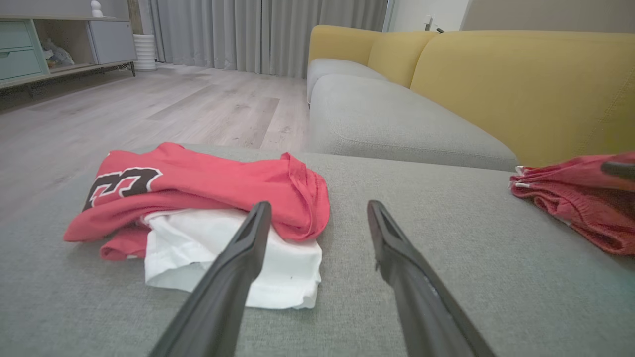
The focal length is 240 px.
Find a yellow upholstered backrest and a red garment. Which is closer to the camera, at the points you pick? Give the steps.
Yellow upholstered backrest: pixel (539, 85), depth ≈ 67.7 cm
Red garment: pixel (170, 179), depth ≈ 18.3 cm
Depths: 18.3 < 67.7
Answer: red garment
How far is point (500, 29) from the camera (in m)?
1.218
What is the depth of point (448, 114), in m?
0.863
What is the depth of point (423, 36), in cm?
146.7
